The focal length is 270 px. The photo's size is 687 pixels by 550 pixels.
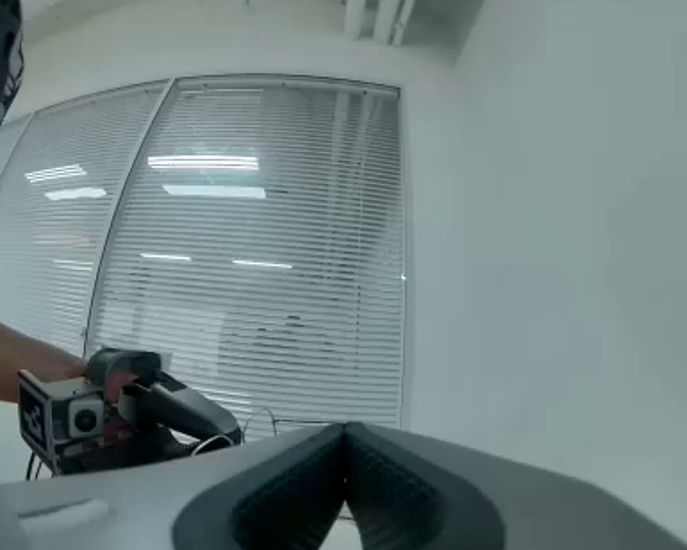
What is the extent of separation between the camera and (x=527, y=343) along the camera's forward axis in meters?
0.519

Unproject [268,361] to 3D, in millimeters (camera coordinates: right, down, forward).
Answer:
(-204, 234, 695)

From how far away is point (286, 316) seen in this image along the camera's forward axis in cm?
73.2

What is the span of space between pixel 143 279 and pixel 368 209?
735 millimetres

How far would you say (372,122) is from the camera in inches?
36.80

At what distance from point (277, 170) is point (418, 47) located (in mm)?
958

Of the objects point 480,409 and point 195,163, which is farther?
point 195,163

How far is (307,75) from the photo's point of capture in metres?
0.934

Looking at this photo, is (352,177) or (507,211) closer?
(507,211)

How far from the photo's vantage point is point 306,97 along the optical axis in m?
0.956

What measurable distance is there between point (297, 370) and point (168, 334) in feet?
1.265

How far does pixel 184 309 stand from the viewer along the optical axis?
707 millimetres

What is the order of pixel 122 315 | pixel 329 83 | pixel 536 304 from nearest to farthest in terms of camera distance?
pixel 536 304, pixel 122 315, pixel 329 83

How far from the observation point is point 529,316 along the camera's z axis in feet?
1.749

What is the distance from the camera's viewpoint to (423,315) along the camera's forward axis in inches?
29.18

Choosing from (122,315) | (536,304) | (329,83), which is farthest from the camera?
(329,83)

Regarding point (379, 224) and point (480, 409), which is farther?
point (379, 224)

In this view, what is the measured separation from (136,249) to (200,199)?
0.264m

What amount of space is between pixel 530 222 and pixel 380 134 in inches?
24.02

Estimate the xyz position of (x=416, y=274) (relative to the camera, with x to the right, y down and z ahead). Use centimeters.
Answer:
(21.7, -0.3, 78.2)

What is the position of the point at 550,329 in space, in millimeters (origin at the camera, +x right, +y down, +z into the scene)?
(427, 109, 468)

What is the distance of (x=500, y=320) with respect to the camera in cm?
59.6

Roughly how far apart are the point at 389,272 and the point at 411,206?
22.7 cm
